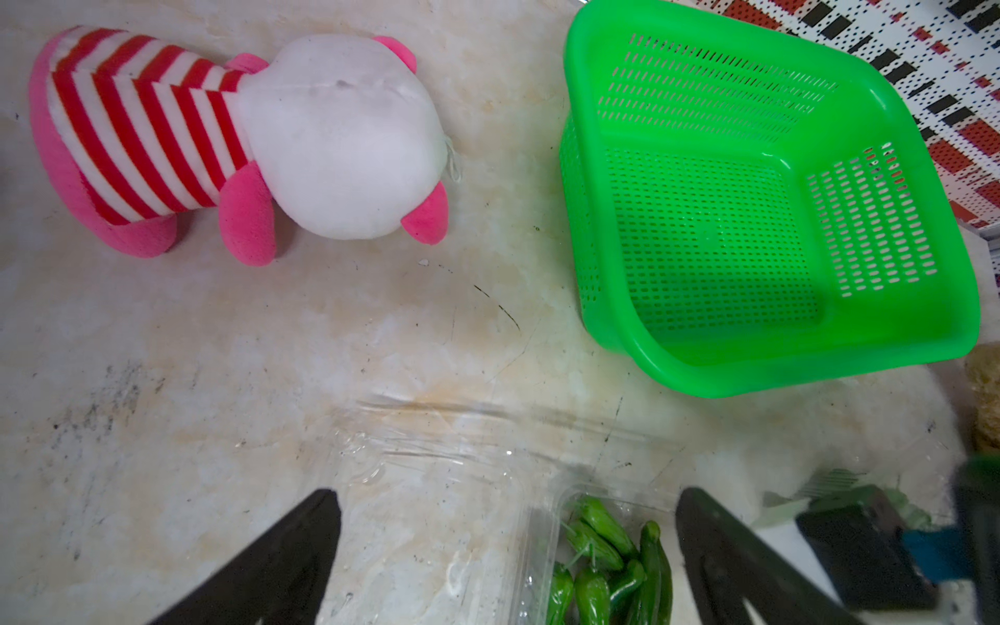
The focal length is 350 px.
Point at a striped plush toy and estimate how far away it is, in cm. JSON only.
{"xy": [164, 133], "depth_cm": 16.6}
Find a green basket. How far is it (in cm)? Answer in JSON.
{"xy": [772, 259], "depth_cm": 37.4}
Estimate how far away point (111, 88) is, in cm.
15.5
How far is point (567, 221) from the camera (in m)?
0.311
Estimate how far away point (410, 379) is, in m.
0.242
